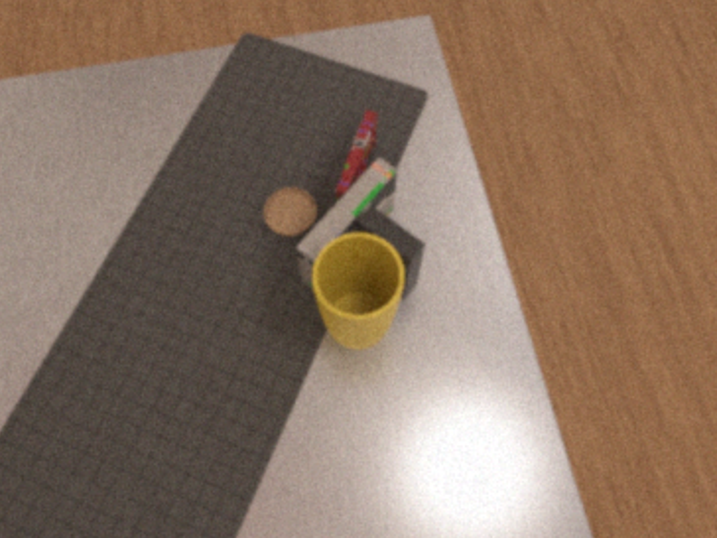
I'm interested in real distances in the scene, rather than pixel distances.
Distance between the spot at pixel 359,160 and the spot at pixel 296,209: 9.8 cm
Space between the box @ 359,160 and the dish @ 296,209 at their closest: 2.2 cm
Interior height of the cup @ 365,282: 11.9 cm
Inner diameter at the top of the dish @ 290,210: 5.3 cm
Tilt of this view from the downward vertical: 22 degrees
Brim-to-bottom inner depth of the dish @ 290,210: 0.8 cm
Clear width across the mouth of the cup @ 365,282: 7.1 cm
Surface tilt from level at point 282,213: 0 degrees
